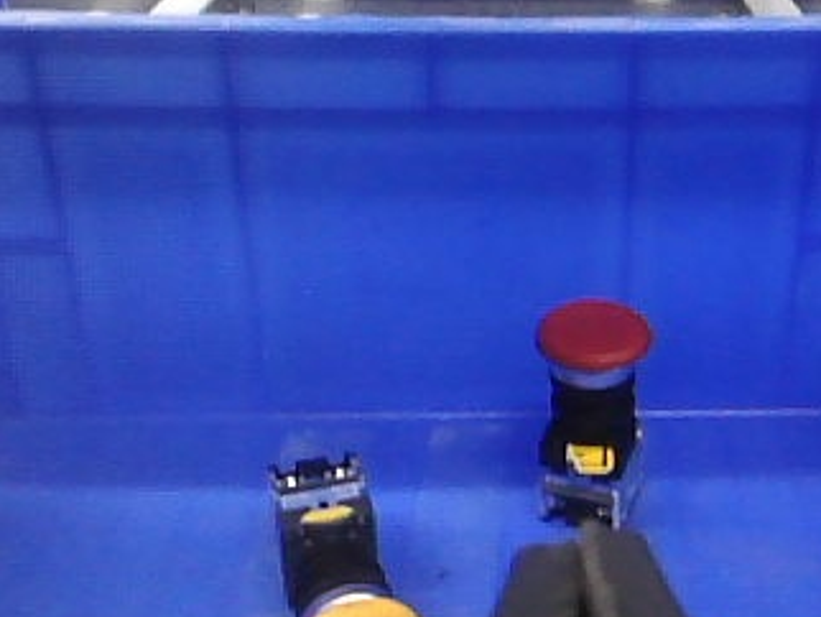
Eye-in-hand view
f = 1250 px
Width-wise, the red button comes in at four centimetres.
